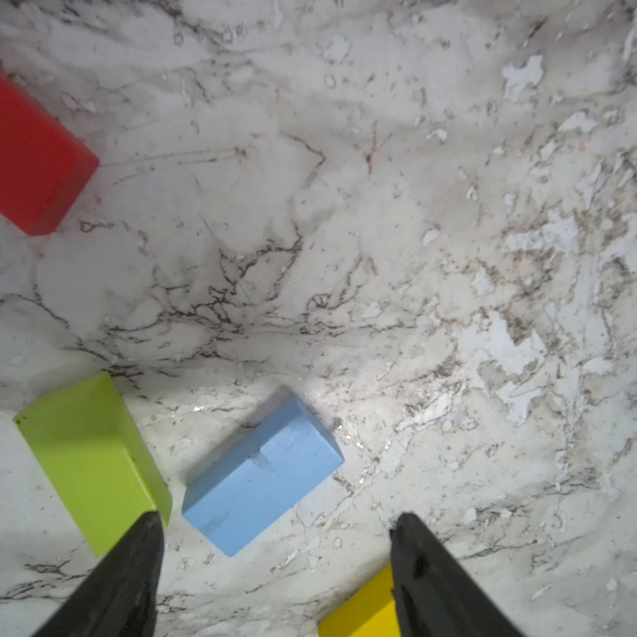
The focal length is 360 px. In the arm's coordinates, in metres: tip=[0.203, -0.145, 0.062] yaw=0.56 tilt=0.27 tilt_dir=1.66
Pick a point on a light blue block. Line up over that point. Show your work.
Light blue block: at (286, 456)
Going straight down, the gripper lands at: (261, 441)
Gap right in the image ≈ 0.008 m
Gap up in the image ≈ -0.005 m
Image right, in the arm's axes = (cos(yaw), sin(yaw)) = (cos(0.56), sin(0.56)) = (0.847, 0.531)
Image up, in the arm's axes = (-sin(yaw), cos(yaw)) = (-0.531, 0.847)
Move = gap right × image right + gap up × image up = 0.008 × (0.847, 0.531) + (-0.005) × (-0.531, 0.847) = (0.009, 0.000) m
Goal = tip + move = (0.203, -0.145) + (0.009, 0.000) = (0.212, -0.145) m
Distance to move = √(0.009² + 0.000²) = 0.009 m
Already lined up (within 0.02 m)? 0.009 < 0.02, so yes
